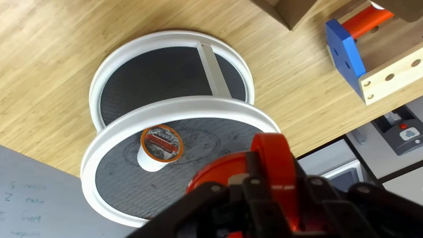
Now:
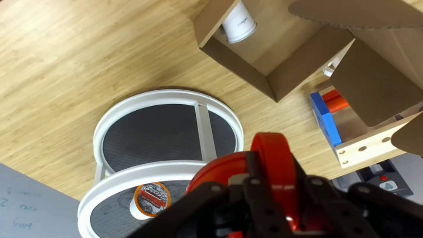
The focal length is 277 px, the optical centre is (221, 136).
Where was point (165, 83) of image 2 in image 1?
[162, 25]
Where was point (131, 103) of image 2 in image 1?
[126, 50]
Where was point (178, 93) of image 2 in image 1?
[178, 34]
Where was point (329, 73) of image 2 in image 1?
out of view
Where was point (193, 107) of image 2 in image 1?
[195, 48]
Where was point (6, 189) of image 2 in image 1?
[9, 184]
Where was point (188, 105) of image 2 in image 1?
[190, 47]
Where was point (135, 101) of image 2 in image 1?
[130, 47]
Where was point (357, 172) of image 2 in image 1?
[373, 123]
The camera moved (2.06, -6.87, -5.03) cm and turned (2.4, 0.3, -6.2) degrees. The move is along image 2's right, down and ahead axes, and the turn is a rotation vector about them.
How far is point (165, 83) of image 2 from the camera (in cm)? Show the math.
In image 1: (162, 25)
Lens distortion: small
With the camera's turn undone = (162, 25) rotated by (-2.4, -0.3, 6.2) degrees = (173, 32)
Parallax in y = 32 - 83 = -51 px
Pixels from centre = 32 - 136 = -104 px
Depth = (focal length * move down - pixels from centre * move ahead) / parallax = (277 * (-6.87) - (-104) * (-5.03)) / (-51) = (-1902.99 - 523.12) / (-51) = -2426.11 / (-51) = 47.6 cm
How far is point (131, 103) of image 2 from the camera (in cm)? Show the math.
In image 1: (126, 50)
Lens distortion: small
With the camera's turn undone = (126, 50) rotated by (-2.4, -0.3, 6.2) degrees = (135, 53)
Parallax in y = 53 - 103 = -50 px
Pixels from centre = 53 - 136 = -83 px
Depth = (focal length * move down - pixels from centre * move ahead) / parallax = (277 * (-6.87) - (-83) * (-5.03)) / (-50) = (-1902.99 - 417.49) / (-50) = -2320.48 / (-50) = 46.4 cm
